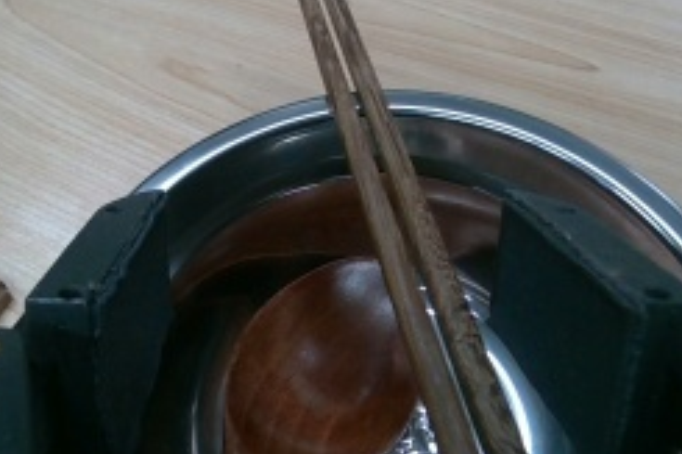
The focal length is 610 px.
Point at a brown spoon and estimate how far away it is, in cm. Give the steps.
Pixel: (318, 399)
Edge pixels: (226, 383), (407, 415)
Span in pixels = sqrt((407 - 226)^2 + (415 - 383)^2) = 184 px
Actual span: about 3.9 cm
Distance from the camera = focal length * actual span / span in pixels = 610 * 3.9 / 184 = 12.9 cm
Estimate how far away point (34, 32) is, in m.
0.248
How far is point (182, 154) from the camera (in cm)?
14.0
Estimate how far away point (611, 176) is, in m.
0.124
